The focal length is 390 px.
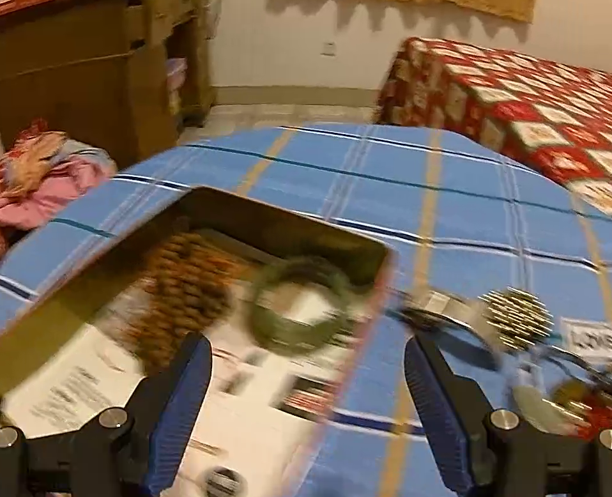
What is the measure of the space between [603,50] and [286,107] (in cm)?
214.4

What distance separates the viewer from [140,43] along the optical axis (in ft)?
3.145

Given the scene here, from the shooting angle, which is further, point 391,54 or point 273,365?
point 391,54

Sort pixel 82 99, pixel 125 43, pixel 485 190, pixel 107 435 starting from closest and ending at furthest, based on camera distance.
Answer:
pixel 107 435 → pixel 485 190 → pixel 125 43 → pixel 82 99

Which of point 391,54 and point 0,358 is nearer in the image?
point 0,358

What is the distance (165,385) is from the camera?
0.292 ft

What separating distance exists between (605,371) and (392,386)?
13.4 cm

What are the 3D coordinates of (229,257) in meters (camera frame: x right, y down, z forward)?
(-0.053, 0.006, 0.270)

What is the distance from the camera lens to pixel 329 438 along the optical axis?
6.92 inches

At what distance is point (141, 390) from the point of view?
8.6 cm

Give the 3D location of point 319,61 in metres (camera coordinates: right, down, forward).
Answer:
(0.074, -1.056, 2.044)

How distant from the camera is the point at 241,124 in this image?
1.953 meters

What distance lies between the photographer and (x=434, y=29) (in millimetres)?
1899

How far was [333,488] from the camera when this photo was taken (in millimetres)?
155

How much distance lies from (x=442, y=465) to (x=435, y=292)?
0.607ft

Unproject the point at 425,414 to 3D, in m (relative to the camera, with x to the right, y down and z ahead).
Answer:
(0.032, 0.045, 0.096)

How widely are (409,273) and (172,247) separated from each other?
158 mm

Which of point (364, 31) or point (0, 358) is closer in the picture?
point (0, 358)

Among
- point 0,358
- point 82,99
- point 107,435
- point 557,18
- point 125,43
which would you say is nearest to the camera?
point 107,435

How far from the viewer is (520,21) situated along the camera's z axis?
69.15 inches

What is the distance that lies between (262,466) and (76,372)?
11.4cm

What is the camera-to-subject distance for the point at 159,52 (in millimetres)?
1112

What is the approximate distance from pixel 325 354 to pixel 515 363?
0.117 meters
